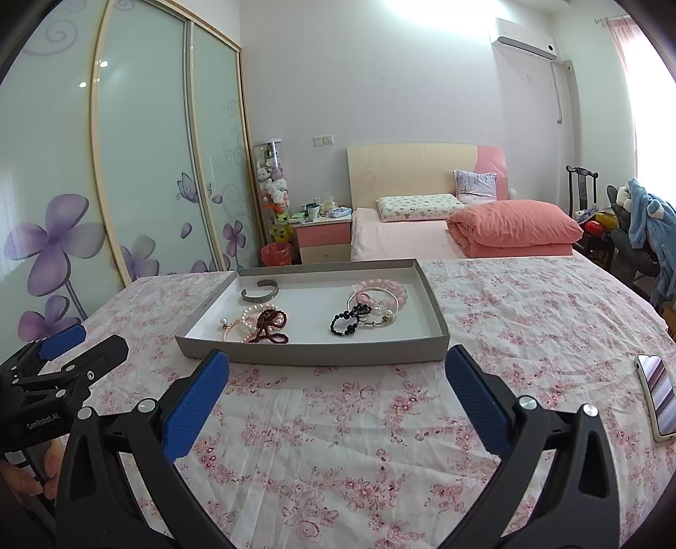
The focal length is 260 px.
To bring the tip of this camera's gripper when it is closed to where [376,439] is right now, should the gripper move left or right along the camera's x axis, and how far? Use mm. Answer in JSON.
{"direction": "right", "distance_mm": 31}

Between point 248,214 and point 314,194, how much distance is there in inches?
24.35

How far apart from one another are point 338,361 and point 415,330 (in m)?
0.107

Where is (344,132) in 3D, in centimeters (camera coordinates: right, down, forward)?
(5.8, -123.6, 203.8)

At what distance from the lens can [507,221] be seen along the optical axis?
103.1 cm

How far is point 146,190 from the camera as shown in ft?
3.258

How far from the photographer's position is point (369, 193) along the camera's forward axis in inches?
85.33

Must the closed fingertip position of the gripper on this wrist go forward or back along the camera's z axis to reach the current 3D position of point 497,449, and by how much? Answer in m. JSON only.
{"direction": "back", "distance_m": 0.074}

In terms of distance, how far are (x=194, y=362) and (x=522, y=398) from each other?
0.339m

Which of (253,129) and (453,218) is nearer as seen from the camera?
(453,218)

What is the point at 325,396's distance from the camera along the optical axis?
9.18 inches

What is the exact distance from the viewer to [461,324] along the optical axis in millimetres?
303

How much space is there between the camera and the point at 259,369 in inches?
10.79

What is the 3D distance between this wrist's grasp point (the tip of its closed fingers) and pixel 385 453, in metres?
0.120

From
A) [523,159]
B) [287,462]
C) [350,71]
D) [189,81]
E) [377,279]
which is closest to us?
[287,462]

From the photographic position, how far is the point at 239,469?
0.159 m

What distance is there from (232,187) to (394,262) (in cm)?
182.8

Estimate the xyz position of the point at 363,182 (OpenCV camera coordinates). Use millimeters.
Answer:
(228, -788, 2136)

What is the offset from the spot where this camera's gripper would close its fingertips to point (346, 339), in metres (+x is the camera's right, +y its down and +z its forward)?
(0.010, 0.043, 0.181)

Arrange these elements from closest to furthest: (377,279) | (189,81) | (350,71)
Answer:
(377,279), (189,81), (350,71)

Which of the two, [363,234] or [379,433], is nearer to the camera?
[379,433]

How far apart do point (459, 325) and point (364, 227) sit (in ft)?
5.005

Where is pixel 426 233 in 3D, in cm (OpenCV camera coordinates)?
(56.0, -25.3, 155.5)

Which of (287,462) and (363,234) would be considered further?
(363,234)

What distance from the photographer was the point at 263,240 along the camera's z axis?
2452 millimetres

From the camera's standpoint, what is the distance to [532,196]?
2070 millimetres

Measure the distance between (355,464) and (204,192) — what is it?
5.580 ft
